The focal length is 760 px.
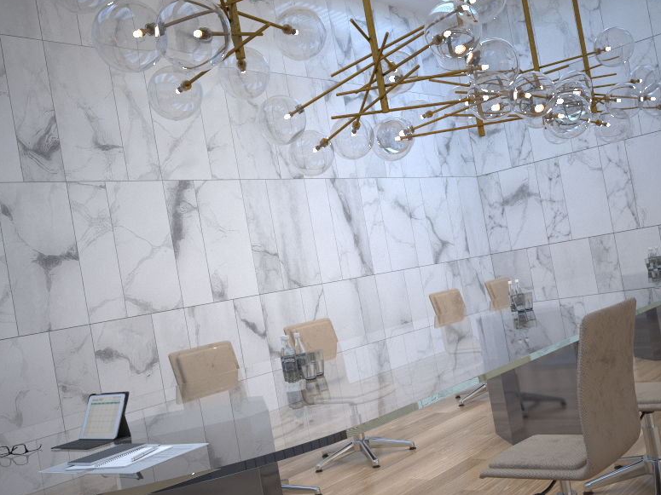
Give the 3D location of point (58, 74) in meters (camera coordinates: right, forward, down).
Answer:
(-2.38, 6.77, -1.52)

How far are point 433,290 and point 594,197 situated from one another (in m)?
2.68

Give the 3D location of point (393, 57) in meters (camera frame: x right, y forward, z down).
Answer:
(0.40, 4.79, -1.20)

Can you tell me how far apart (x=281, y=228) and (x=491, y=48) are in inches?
193

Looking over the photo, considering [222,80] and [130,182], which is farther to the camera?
[130,182]

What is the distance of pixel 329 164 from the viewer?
4.64 metres

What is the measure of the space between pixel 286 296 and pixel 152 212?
186cm

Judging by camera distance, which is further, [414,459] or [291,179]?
[291,179]

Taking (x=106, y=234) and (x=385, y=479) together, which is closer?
(x=385, y=479)

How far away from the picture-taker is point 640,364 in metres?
6.92

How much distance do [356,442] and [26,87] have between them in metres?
4.07

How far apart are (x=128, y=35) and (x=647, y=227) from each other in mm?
8932

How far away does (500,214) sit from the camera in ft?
38.3

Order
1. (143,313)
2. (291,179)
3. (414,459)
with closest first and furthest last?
(414,459)
(143,313)
(291,179)

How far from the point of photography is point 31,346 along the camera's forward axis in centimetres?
619

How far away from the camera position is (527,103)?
440cm

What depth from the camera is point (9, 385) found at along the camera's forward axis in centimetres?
601

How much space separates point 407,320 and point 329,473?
200 inches

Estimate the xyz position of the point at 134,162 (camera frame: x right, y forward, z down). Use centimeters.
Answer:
(-184, 720, -80)

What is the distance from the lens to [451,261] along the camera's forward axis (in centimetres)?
1097

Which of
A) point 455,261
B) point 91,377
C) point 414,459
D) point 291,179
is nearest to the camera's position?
point 414,459

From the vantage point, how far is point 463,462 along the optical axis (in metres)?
4.67

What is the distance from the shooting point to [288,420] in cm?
245
